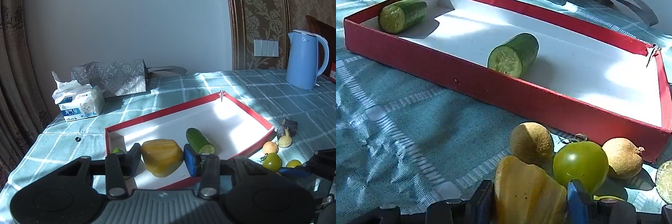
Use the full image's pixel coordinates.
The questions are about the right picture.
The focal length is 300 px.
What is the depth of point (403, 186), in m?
0.160
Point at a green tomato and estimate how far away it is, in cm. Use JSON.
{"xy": [580, 164], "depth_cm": 17.5}
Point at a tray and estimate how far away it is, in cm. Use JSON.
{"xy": [517, 94], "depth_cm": 22.5}
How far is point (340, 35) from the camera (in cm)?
28.3
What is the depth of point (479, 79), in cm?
22.8
